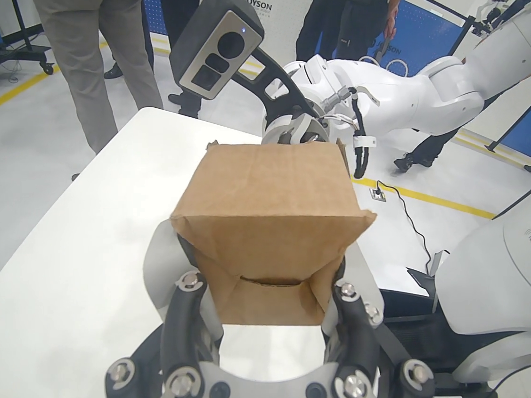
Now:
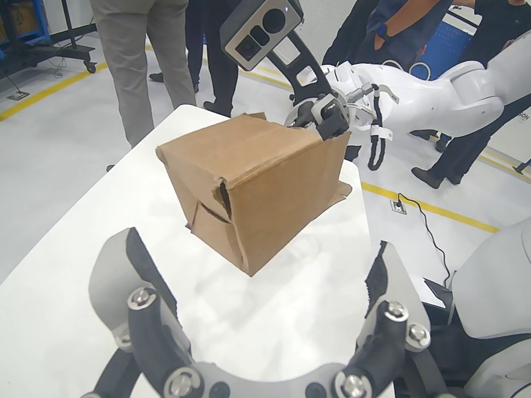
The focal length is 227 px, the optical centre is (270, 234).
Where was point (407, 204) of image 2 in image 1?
[386, 191]
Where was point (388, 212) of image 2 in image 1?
[369, 201]
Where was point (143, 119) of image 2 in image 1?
[105, 123]
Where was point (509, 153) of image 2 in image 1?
[481, 133]
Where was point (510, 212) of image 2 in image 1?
[483, 190]
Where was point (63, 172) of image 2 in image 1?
[24, 185]
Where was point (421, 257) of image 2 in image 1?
[403, 243]
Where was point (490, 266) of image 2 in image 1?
[473, 263]
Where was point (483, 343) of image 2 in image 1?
[469, 337]
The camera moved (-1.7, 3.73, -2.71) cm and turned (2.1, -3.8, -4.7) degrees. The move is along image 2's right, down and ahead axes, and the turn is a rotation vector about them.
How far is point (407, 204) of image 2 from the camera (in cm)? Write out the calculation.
Same point in image 1: (386, 191)
Lens distortion: small
Corrected for the turn = (386, 191) rotated by (-2.1, 3.8, 4.7) degrees = (408, 209)
Disparity in y = 209 - 204 = 5 px, too small to triangulate
Depth by eye ≈ 177.1 cm
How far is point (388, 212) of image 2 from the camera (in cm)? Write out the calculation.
Same point in image 1: (369, 201)
Lens distortion: small
Corrected for the turn = (369, 201) rotated by (-2.1, 3.8, 4.7) degrees = (389, 218)
Disparity in y = 218 - 212 = 6 px, too small to triangulate
Depth by eye ≈ 164.8 cm
